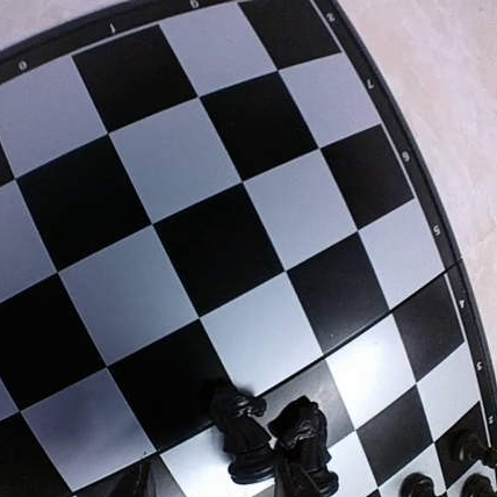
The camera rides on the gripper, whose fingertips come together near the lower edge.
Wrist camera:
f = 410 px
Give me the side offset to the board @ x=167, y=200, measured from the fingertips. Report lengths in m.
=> left: 0.013 metres
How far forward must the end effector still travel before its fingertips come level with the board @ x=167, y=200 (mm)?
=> ~58 millimetres
